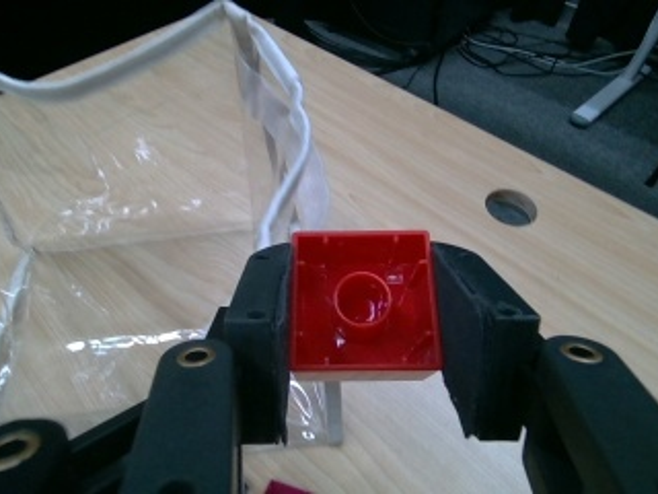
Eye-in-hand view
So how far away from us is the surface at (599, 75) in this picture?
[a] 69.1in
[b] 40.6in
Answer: [a]
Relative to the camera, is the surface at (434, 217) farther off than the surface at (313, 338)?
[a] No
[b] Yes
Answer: [b]
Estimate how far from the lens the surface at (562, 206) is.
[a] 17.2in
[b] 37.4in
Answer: [a]
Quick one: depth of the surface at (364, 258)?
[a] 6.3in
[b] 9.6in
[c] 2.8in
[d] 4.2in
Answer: [d]
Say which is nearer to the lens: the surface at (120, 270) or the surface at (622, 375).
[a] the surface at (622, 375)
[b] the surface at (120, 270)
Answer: [a]
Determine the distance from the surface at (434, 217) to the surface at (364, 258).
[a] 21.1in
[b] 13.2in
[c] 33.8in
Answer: [b]
